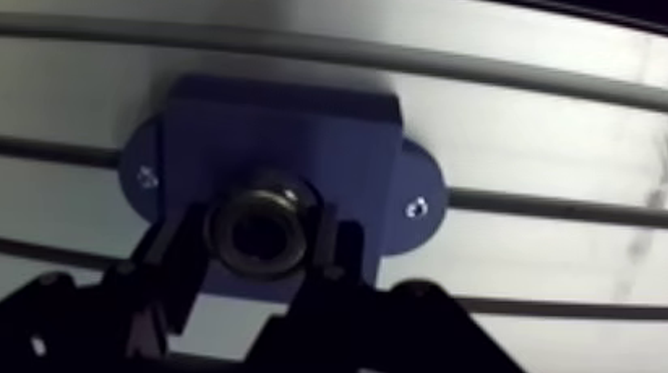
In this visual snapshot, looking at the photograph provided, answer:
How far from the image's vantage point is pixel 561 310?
0.258 metres

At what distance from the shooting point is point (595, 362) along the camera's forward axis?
26.9 centimetres

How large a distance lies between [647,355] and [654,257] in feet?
0.206

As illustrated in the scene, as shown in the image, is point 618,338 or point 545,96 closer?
point 545,96

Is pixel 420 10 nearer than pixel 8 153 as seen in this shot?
Yes

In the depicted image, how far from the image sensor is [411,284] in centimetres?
12.9

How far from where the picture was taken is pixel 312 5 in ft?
0.643

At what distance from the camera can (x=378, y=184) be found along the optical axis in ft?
0.648

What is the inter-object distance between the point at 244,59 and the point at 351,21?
0.125 feet

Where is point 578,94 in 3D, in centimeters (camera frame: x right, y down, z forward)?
(8.8, -3.3, 21.0)

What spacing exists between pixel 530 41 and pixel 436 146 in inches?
1.97

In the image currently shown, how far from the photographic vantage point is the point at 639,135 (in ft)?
0.698

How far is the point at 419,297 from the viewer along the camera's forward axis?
0.409 ft

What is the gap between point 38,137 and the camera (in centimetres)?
22.2

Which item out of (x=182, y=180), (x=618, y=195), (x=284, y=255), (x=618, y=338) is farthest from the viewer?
(x=618, y=338)

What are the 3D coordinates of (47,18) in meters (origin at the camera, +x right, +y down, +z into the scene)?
(-0.105, -0.060, 0.204)

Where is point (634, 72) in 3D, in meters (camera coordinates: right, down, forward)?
(0.107, -0.041, 0.201)

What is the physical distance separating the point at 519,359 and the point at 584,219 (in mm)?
76

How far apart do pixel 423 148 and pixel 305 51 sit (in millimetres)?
53

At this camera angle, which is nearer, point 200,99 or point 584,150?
point 200,99

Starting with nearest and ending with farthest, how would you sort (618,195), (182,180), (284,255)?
(284,255) < (182,180) < (618,195)

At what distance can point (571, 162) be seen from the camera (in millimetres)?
219

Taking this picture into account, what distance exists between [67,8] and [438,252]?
166mm
